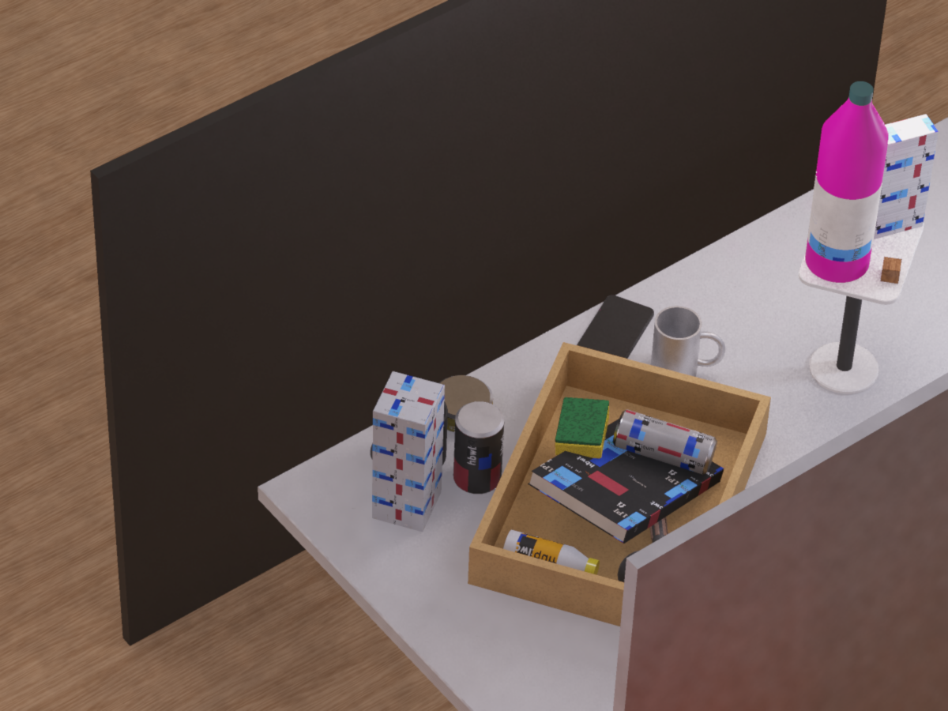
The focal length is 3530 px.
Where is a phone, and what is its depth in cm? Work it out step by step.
Position in the image: (617, 326)
Edge pixels: (595, 315), (638, 341)
Span in the image = √((638 − 595)² + (341 − 315)²) = 50 px
Real span ≈ 7.4 cm
Distance from the camera = focal length × real span / span in the image = 3530 × 7.4 / 50 = 522.4 cm
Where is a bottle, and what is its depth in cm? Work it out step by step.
Position in the image: (847, 189)
Edge pixels: (816, 177), (880, 186)
Span in the image = √((880 − 816)² + (186 − 177)²) = 65 px
Real span ≈ 8.6 cm
Distance from the camera = focal length × real span / span in the image = 3530 × 8.6 / 65 = 467.0 cm
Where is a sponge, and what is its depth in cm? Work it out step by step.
Position in the image: (582, 426)
Edge pixels: (558, 425), (606, 429)
Span in the image = √((606 − 558)² + (429 − 425)²) = 48 px
Real span ≈ 6.5 cm
Distance from the camera = focal length × real span / span in the image = 3530 × 6.5 / 48 = 478.0 cm
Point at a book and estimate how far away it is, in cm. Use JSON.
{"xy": [620, 487], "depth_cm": 472.3}
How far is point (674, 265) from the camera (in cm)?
512.3
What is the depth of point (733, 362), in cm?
499.2
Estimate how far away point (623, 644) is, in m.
4.08
